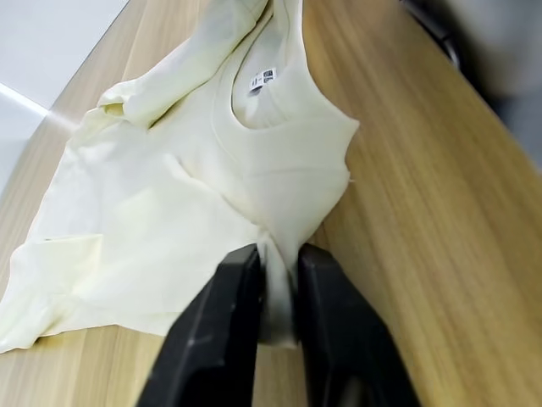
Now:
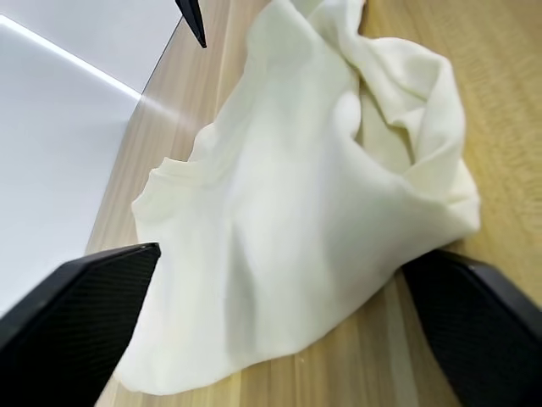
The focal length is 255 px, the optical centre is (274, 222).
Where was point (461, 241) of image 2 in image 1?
moved
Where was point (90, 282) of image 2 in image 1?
on the gripper
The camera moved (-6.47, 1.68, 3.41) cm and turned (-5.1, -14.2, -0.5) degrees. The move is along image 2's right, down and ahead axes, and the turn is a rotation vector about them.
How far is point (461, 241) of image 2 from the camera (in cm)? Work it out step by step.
Match in image 1: it moved, so can't triangulate
Estimated depth ≈ 7.3 cm
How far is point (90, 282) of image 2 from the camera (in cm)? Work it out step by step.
Match in image 1: it moves with the camera, so can't triangulate
Estimated depth ≈ 6.1 cm
